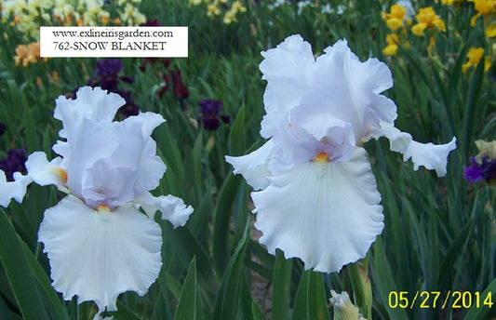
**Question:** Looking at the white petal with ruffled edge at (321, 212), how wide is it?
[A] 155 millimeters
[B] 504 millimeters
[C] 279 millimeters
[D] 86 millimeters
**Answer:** D

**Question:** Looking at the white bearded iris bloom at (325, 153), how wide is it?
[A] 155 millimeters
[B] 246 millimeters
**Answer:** A

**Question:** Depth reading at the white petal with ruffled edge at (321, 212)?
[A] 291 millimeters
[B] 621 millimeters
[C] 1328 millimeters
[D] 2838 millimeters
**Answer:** B

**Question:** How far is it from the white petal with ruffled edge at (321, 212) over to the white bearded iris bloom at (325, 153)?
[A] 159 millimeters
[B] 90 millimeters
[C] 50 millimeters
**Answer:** C

